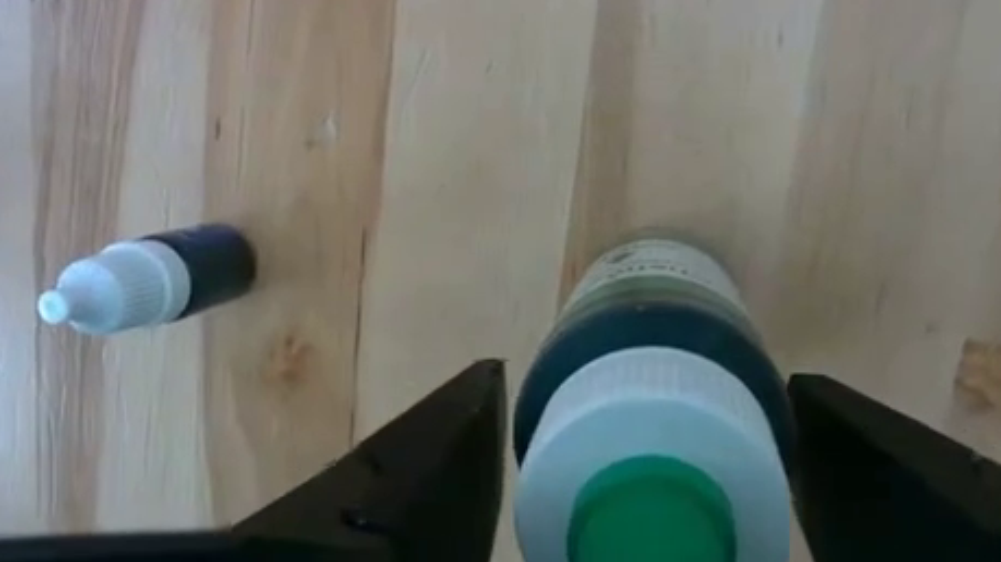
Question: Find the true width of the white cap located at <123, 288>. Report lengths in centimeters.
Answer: 1.6 centimeters

